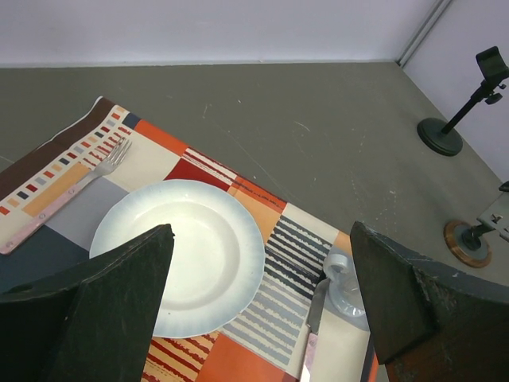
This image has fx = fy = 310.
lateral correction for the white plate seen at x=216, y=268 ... Left
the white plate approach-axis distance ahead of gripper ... 0.103 m
